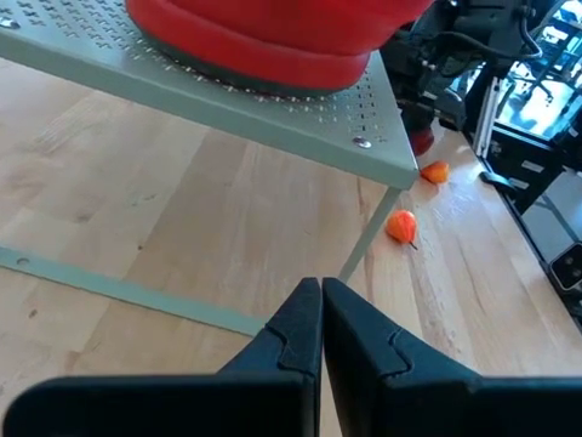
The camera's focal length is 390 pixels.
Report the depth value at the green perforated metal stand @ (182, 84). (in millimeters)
Approximately 181 millimeters.
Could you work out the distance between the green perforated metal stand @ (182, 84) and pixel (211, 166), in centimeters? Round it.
The distance is about 23 centimeters.
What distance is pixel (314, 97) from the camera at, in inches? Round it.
Roughly 9 inches from the viewpoint.
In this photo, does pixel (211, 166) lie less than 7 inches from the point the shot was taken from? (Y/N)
N
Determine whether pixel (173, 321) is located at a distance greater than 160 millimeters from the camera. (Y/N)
Y
